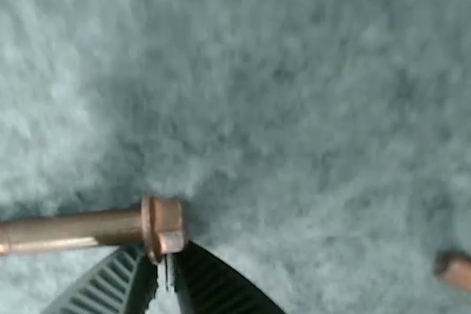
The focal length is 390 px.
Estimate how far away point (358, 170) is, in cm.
11.5
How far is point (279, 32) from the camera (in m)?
0.09
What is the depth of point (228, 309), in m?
0.10
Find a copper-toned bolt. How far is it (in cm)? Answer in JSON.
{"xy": [456, 269], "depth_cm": 13.0}
